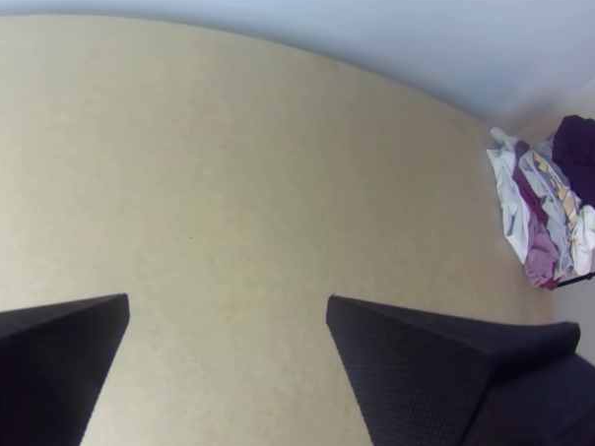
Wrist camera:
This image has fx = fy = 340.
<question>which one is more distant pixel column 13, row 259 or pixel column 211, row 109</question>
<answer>pixel column 211, row 109</answer>
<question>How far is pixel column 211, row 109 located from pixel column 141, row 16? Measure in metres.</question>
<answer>0.256 metres</answer>
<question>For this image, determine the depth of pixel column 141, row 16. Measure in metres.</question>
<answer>0.395 metres</answer>
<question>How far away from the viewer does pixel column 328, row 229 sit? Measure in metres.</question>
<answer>0.332 metres</answer>
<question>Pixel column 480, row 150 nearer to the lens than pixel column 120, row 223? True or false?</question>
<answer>false</answer>
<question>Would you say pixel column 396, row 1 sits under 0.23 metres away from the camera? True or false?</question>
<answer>false</answer>
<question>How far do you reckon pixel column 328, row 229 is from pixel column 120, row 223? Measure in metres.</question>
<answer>0.192 metres</answer>
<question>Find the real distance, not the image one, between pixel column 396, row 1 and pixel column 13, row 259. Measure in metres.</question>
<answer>0.607 metres</answer>
